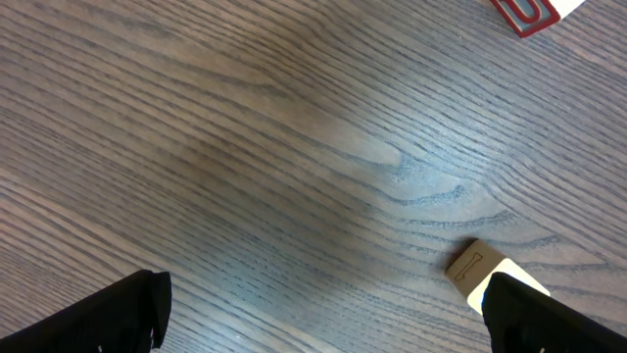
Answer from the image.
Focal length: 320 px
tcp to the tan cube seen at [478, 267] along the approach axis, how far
Approximately 5.5 cm.

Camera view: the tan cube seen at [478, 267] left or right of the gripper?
I'd say right.

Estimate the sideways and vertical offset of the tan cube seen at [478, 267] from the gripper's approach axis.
The gripper should go 8.5 cm right and 4.0 cm down.

